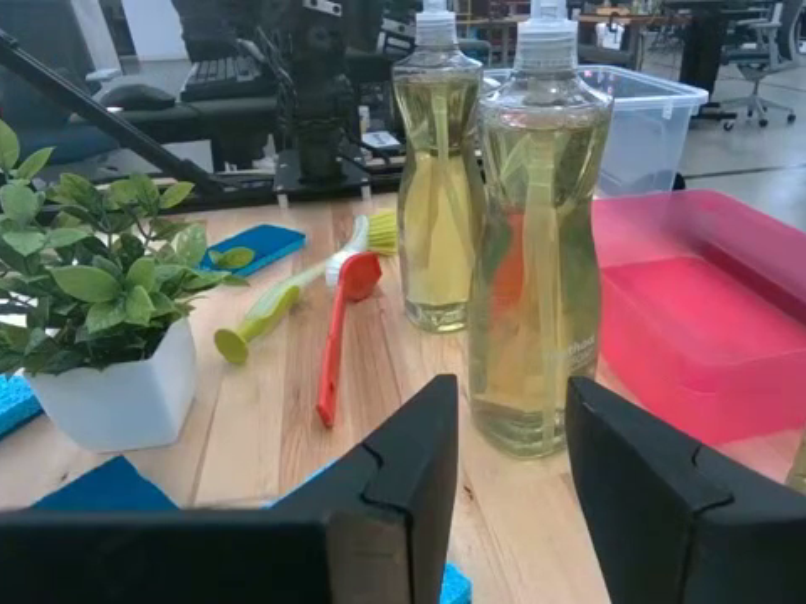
Query: how much do we shift the wrist sideways to center the fingers on the red brush
Report lengths in metres. Format: JSON Positive means right.
Result: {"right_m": -0.100}
Query: In the wrist view, how should the gripper be shifted to sit in line with the bottle at pixel <544, 114>, in metres? Format: JSON Use signs: + is right and up.
Result: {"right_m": 0.025, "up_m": 0.049}
Query: Distance the end effector must still advance to come level with the red brush, in metres? Format: JSON
Result: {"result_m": 0.374}
